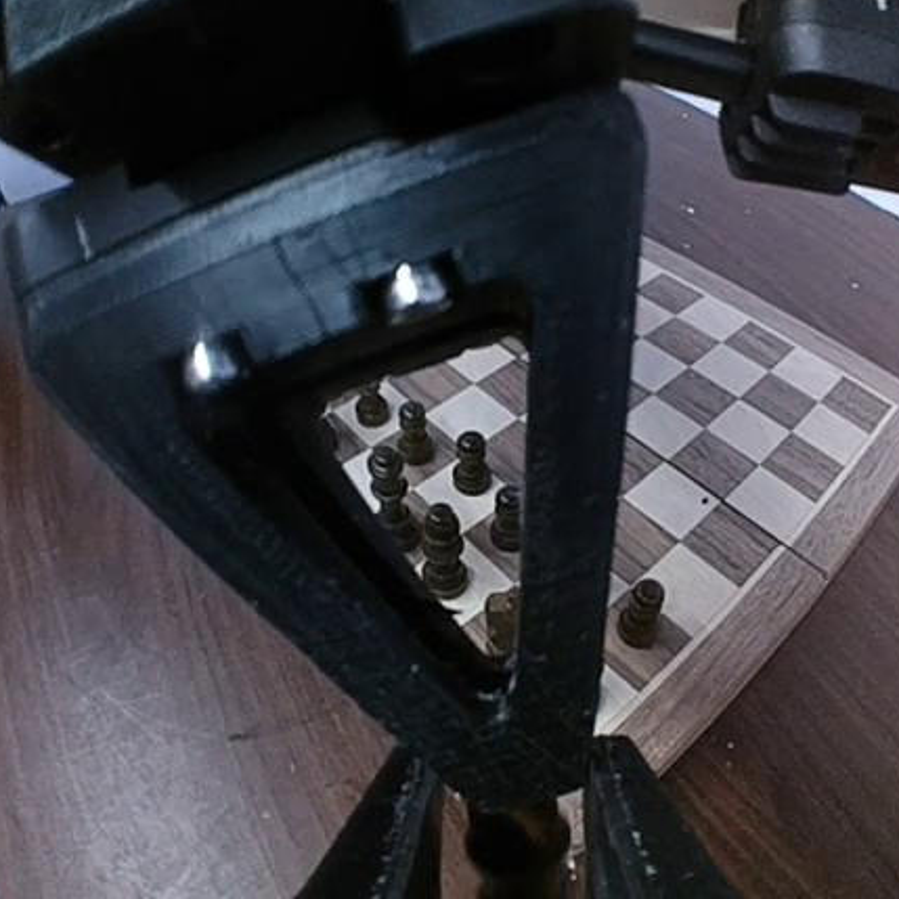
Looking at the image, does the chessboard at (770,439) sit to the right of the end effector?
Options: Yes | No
Yes
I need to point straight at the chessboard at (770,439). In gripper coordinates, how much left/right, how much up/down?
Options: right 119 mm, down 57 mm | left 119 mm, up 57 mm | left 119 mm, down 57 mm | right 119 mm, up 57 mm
right 119 mm, down 57 mm
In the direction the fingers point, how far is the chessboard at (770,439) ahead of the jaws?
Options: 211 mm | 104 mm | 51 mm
211 mm
